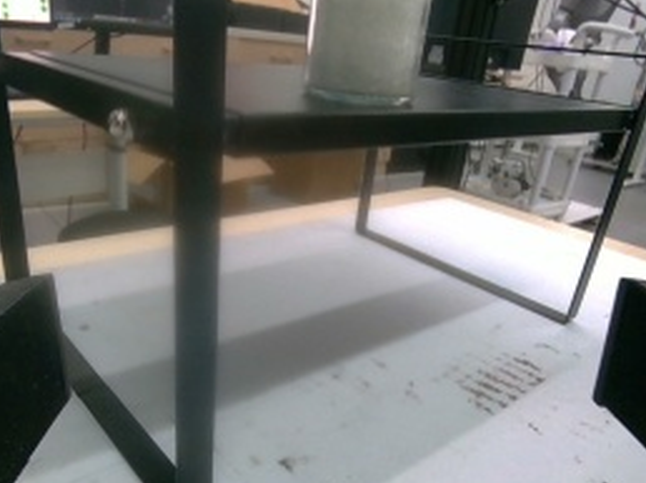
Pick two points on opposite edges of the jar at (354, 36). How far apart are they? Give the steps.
True size ≈ 4.4 cm
Opposite edges: (308, 34), (421, 41)
Size in the image = √((421 − 308)² + (41 − 34)²) = 113 px
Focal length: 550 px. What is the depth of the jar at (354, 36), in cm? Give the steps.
Distance = focal length × true size / size in the image = 550 × 4.4 / 113 = 21.4 cm
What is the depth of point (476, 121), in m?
0.23
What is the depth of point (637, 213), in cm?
350.5
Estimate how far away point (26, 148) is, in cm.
170.2
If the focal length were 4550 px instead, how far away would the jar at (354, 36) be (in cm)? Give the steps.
Distance = focal length × true size / size in the image = 4550 × 4.4 / 113 = 177.2 cm
